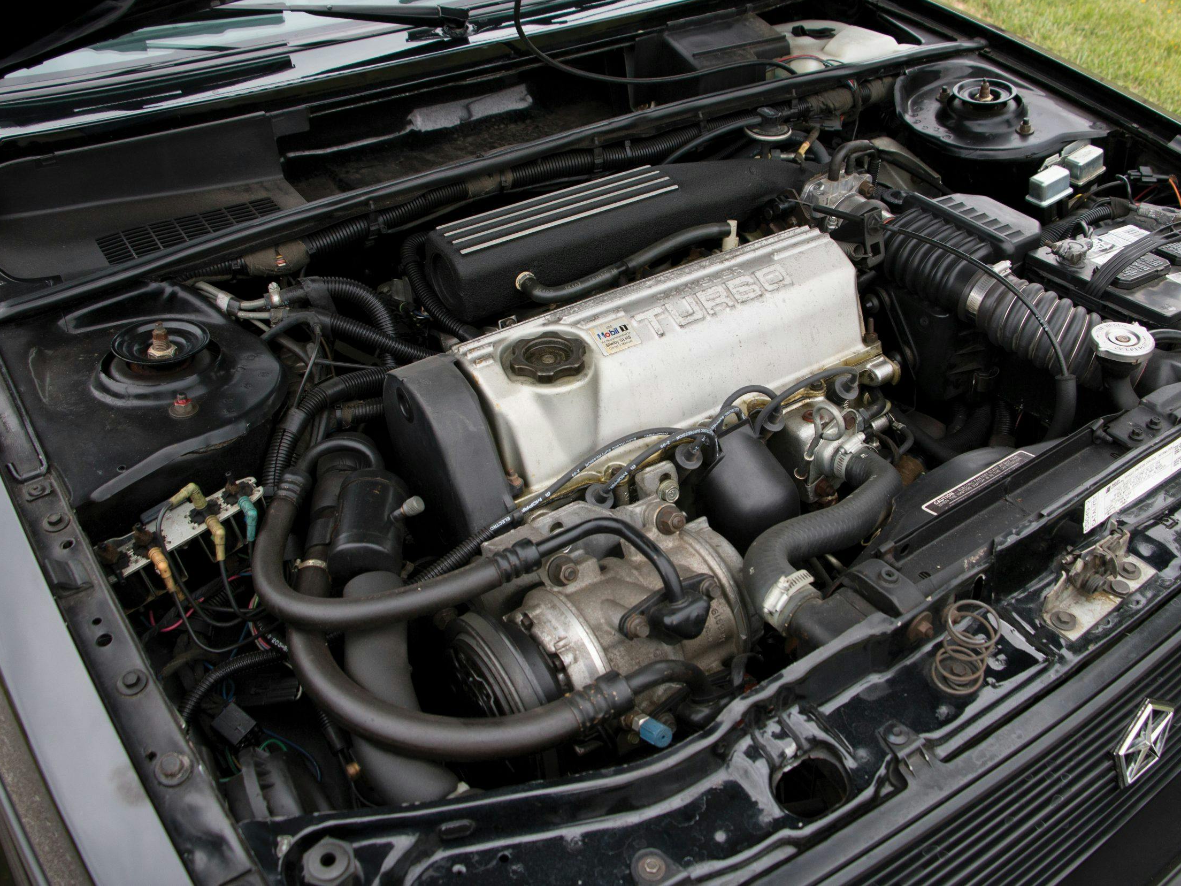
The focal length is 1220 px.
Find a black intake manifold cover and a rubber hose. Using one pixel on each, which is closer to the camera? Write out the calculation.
Black intake manifold cover: pixel (590, 228), depth ≈ 123.5 cm
Rubber hose: pixel (434, 726), depth ≈ 84.2 cm
Depths: 84.2 < 123.5
Answer: rubber hose
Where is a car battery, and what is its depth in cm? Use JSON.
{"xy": [1156, 278], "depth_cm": 124.6}
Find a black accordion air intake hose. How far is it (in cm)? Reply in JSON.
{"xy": [991, 296], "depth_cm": 119.5}
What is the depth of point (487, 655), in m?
0.913
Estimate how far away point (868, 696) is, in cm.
88.6
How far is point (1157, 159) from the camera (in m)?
1.486
